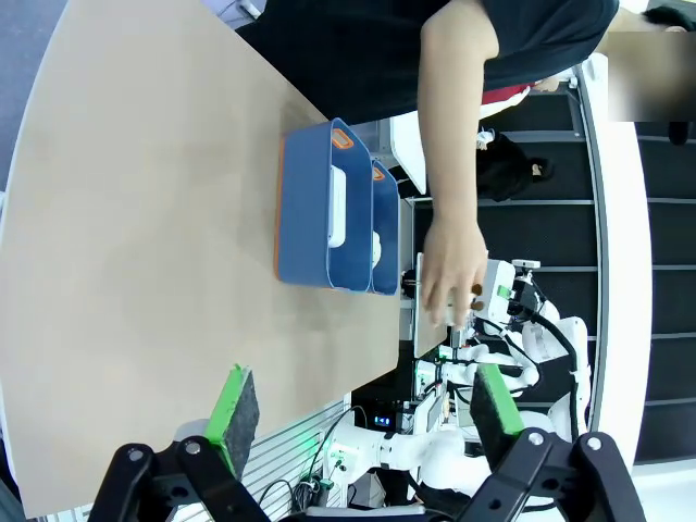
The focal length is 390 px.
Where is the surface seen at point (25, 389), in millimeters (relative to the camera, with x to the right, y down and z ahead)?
(-265, 101, 235)

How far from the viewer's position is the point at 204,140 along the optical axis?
0.453m

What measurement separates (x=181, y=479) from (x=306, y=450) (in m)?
0.987

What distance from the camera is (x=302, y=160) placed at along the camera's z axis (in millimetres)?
601

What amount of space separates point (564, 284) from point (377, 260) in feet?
13.003

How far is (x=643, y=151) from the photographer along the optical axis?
3.519m

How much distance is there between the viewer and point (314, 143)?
1.950 feet

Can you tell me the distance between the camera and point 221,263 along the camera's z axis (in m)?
0.489

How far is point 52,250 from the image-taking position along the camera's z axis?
10.69 inches

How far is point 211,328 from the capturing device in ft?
1.534

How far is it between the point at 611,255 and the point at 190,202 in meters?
4.368

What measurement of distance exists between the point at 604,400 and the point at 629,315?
0.937 metres

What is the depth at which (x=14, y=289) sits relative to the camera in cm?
23.4

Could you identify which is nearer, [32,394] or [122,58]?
[32,394]

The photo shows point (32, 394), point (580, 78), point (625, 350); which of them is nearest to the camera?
point (32, 394)

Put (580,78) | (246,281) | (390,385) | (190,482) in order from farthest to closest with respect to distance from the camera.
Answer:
(580,78), (390,385), (246,281), (190,482)

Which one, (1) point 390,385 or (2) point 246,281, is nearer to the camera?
(2) point 246,281

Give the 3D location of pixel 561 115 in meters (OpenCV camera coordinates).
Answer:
(2.689, -1.899, 4.206)

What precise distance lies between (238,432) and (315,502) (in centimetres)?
103.3

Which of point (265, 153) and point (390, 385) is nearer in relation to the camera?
point (265, 153)

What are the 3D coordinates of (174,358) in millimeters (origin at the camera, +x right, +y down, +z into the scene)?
(-195, 103, 408)

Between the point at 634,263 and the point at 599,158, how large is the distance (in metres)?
1.257

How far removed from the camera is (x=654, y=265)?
3.349 metres
